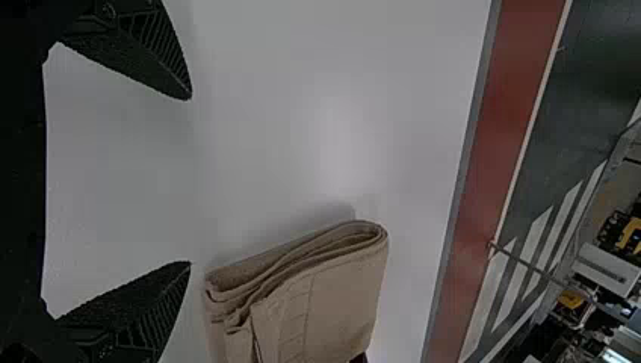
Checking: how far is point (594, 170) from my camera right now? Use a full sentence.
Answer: The camera is separated from point (594, 170) by 4.804 meters.
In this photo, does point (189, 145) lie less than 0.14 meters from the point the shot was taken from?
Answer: no
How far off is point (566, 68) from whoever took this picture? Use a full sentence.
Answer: Judging by eye, point (566, 68) is 2.643 meters from the camera.
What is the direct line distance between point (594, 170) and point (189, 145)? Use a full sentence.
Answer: Point (594, 170) and point (189, 145) sit about 6.187 meters from each other.
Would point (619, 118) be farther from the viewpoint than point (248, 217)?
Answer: yes
